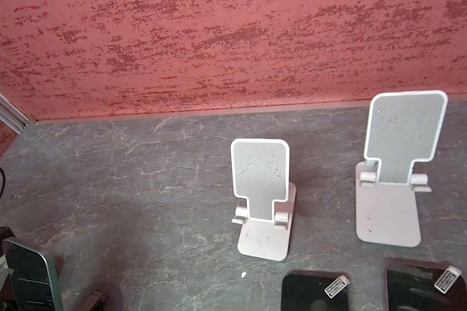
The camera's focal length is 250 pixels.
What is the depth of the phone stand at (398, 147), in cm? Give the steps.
Actual size ≈ 15.9 cm
Opposite edges: (381, 243), (409, 92)
Apparent size = √((409 - 381)² + (243 - 92)²) = 154 px
Depth = focal length · actual size / apparent size = 250 · 15.9 / 154 = 25.8 cm
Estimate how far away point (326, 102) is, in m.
0.465
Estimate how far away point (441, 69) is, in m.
0.378
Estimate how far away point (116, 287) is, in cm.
36.1
